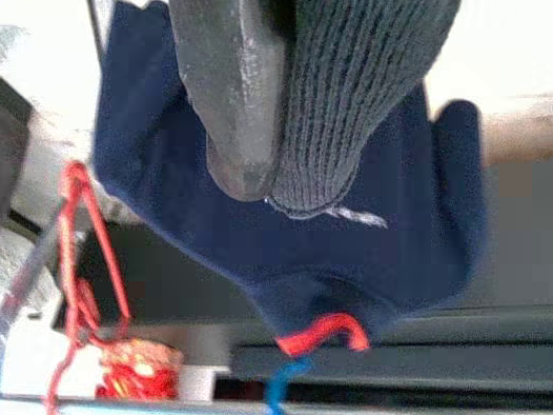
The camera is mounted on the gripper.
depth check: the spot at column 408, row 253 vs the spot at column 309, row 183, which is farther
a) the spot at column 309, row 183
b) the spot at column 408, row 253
b

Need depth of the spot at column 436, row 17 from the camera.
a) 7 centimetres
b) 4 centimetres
a

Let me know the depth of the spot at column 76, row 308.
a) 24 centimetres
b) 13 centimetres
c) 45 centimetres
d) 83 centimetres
c

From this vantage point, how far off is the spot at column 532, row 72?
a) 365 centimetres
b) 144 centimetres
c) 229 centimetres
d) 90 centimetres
d

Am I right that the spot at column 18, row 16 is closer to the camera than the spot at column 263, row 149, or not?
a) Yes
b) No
b

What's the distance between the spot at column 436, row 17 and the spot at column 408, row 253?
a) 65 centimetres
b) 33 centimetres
b

